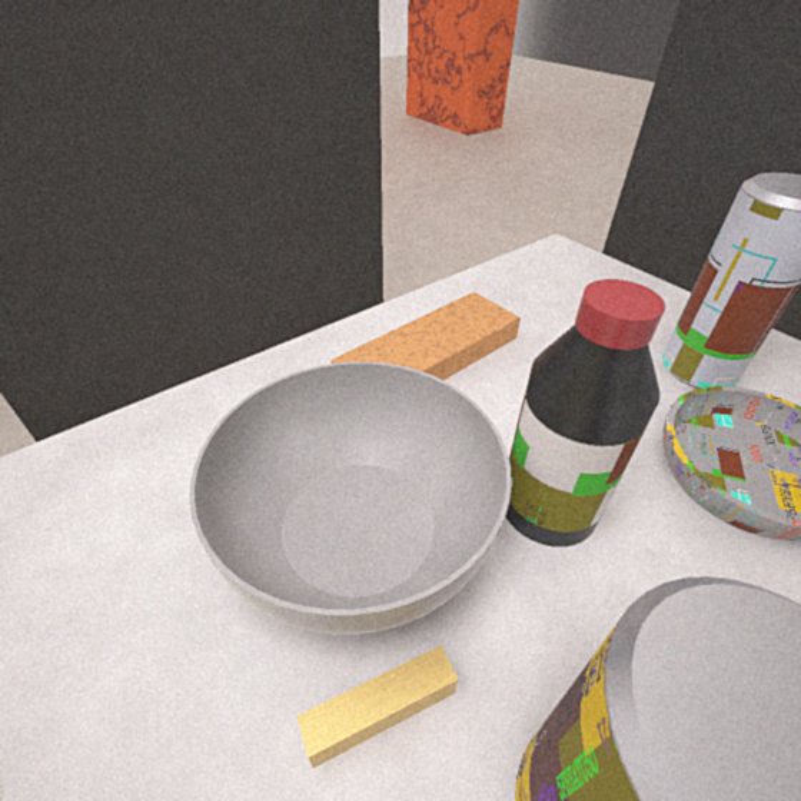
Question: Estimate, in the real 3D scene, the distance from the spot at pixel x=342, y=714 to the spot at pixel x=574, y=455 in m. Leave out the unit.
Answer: 0.138

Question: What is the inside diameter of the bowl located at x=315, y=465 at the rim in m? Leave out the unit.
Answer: 0.142

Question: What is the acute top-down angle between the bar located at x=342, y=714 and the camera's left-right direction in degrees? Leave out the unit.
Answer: 25

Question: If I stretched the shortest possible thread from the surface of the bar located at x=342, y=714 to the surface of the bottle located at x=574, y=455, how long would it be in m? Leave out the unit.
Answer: 0.080

